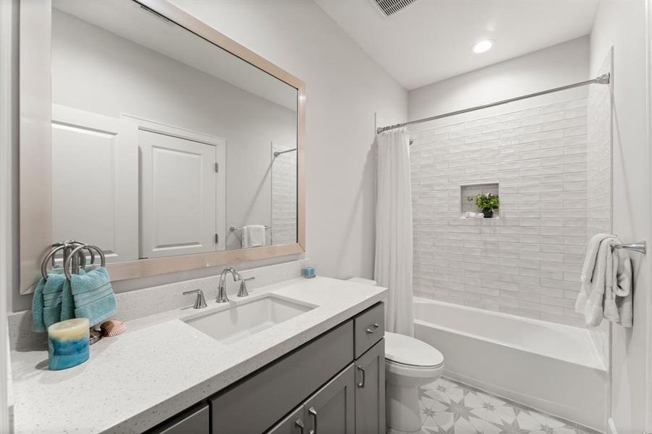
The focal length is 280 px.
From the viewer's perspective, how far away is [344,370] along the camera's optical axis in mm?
1143

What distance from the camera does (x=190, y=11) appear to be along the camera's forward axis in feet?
3.92

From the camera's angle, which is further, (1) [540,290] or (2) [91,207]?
(1) [540,290]

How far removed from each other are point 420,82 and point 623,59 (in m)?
1.84

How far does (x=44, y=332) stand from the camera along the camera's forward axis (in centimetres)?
78

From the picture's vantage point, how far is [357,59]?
2.33 metres

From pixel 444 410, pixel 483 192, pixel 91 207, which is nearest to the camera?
pixel 91 207

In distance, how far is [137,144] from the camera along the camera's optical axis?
1.05 meters

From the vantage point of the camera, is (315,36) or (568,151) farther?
(568,151)

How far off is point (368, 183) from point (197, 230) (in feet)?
5.37

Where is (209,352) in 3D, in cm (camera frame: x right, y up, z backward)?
(-32, -38, -77)

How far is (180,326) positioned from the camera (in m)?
0.95

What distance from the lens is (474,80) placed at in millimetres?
2795

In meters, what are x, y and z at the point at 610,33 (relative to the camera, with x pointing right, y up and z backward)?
(1.64, 1.06, -1.60)

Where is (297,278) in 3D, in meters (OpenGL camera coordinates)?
(-0.18, -0.37, -1.68)

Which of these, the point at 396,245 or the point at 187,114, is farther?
the point at 396,245

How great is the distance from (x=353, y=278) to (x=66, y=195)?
1.75m

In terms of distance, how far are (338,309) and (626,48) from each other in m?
1.82

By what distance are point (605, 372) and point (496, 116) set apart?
2.14 m

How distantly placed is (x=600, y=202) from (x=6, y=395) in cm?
266

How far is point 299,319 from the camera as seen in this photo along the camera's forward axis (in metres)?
1.02

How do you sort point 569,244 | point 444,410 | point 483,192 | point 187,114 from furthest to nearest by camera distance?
1. point 483,192
2. point 569,244
3. point 444,410
4. point 187,114

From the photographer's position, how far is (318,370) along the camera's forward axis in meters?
1.00
